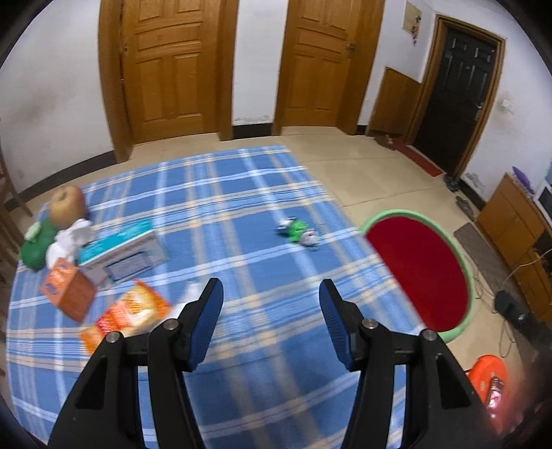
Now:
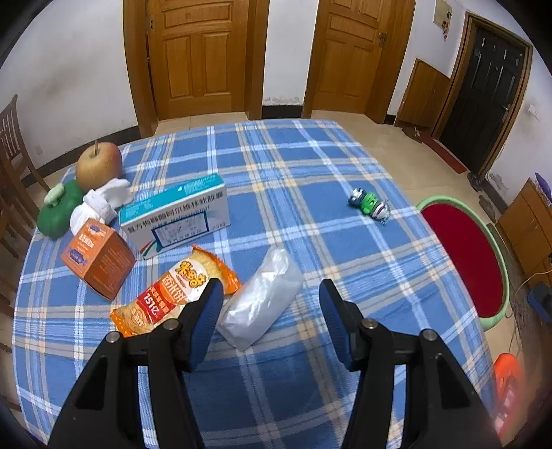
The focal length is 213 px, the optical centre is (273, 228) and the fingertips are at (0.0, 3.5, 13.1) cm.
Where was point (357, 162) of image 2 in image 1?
[296, 187]
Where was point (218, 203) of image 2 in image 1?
[152, 244]
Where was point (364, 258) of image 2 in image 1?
[287, 285]
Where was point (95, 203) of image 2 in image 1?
[63, 243]
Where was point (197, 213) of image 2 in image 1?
[137, 253]
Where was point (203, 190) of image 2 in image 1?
[137, 235]
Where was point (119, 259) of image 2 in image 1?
[84, 290]
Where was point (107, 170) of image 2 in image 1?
[72, 212]
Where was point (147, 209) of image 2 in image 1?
[99, 251]
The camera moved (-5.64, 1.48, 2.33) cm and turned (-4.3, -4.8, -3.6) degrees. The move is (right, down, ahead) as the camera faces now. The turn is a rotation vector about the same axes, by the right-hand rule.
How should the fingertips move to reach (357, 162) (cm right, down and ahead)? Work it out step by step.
Same point in image 1: (296, 187)
Lens distortion: too large to triangulate
Depth ~ 28.2 cm
Right of the camera ~ 12.2 cm
Down from the camera ~ -9.6 cm
From the fingertips = (right, down, depth) - fingertips = (12.2, -9.6, 28.2) - (0.0, 3.5, 13.1) = (12.2, -13.1, 15.1) cm
Between the fingers? no
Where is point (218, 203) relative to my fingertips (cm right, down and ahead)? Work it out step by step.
Same point in image 1: (152, 244)
Lens distortion: too large to triangulate
Depth ~ 16.6 cm
Right of the camera ~ -4.5 cm
Down from the camera ~ -2.0 cm
From the fingertips = (right, down, depth) - fingertips = (-4.5, -2.0, 16.6) - (0.0, 3.5, 13.1) = (-4.5, -5.5, 3.5) cm
Between the fingers? no
